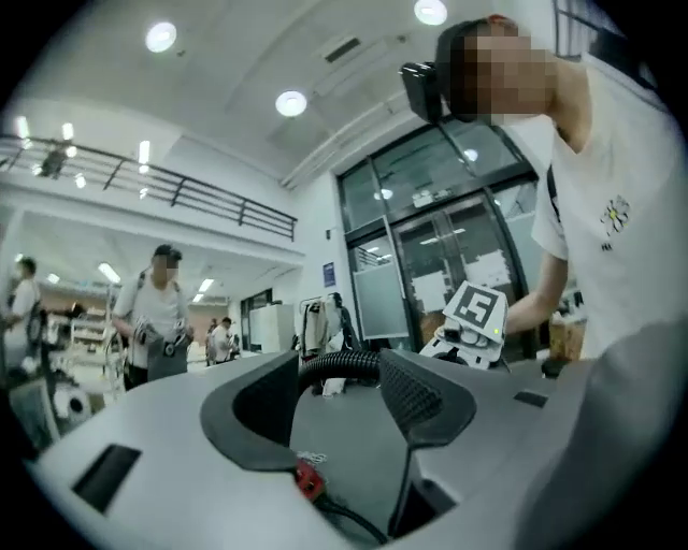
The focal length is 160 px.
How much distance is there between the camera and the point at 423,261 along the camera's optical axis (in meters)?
2.429

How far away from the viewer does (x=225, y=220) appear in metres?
2.553

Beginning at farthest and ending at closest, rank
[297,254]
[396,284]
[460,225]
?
1. [297,254]
2. [396,284]
3. [460,225]

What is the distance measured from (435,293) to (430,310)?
27.6 cm

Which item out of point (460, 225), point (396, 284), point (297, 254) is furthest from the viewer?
point (297, 254)

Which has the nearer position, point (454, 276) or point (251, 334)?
point (454, 276)

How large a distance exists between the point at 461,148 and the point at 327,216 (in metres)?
3.014

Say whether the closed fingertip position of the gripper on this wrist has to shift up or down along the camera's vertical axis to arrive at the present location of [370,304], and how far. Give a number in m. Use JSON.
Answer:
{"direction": "down", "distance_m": 0.550}

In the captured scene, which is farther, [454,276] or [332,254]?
[332,254]

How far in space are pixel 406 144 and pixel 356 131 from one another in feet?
3.699

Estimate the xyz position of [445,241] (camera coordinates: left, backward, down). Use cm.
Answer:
(-158.2, -222.9, -47.3)

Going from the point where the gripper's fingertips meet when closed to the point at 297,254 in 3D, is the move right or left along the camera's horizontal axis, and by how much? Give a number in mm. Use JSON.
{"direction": "left", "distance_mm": 1015}

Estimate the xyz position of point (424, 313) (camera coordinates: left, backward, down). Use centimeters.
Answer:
(-127.1, -233.3, 63.9)

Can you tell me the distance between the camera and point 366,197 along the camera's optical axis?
11.115 ft

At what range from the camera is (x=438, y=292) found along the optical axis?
2.241 m

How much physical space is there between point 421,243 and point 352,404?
2551 millimetres

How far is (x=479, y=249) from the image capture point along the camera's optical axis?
6.267 feet

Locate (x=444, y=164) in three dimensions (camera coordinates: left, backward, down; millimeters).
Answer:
(-1879, -2385, -1972)

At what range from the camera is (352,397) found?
75.11 inches

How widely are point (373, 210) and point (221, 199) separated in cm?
304.1

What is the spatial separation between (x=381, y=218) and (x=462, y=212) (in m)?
1.399

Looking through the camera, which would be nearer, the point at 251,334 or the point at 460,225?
the point at 460,225

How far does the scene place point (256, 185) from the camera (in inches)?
132.67

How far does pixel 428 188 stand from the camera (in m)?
2.554

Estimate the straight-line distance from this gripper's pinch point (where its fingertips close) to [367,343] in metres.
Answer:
3.188

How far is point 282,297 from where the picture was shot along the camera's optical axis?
4.030 m

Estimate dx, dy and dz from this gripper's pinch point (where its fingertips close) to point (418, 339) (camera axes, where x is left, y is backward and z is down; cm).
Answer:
(-120.0, -221.4, 102.1)
